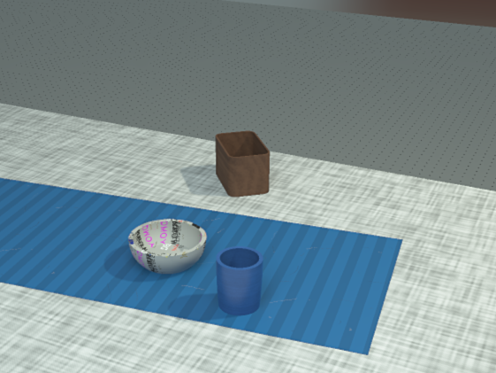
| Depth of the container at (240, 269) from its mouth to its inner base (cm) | 4.5 |
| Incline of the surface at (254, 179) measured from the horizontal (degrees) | 90 |
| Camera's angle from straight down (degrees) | 65 |
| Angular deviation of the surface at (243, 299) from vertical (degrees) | 3 |
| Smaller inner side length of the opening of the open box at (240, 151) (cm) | 4.5 |
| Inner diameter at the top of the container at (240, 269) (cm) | 3.4 |
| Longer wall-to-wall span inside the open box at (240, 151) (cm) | 7.3 |
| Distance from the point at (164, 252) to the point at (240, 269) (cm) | 13.5 |
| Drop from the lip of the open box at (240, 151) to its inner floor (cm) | 4.6 |
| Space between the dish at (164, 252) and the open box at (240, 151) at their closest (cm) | 12.0 |
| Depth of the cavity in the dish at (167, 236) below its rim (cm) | 2.2 |
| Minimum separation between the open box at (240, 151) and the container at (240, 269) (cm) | 19.9 |
